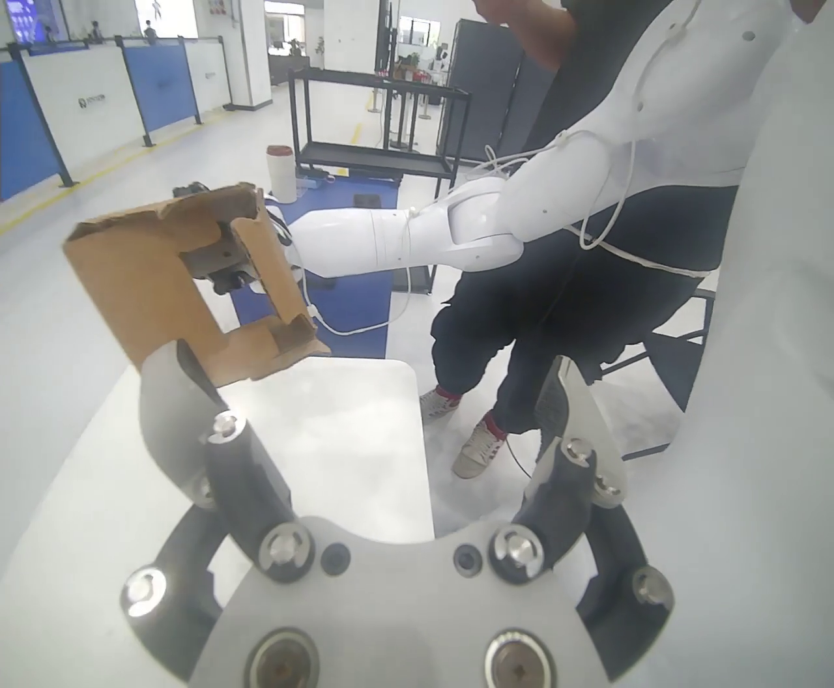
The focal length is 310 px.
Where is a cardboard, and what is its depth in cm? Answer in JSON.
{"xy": [137, 261], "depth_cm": 12.4}
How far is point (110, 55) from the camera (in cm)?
278.6
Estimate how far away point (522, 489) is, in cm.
122.0
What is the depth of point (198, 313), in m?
0.138
